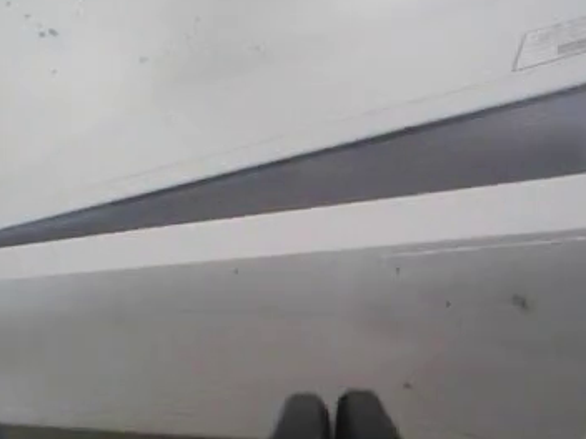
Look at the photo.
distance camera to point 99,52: 588 mm
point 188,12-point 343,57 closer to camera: point 343,57
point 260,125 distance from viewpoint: 325 mm
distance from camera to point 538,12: 367 mm
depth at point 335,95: 334 mm
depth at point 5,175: 646 mm
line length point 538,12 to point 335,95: 108 mm
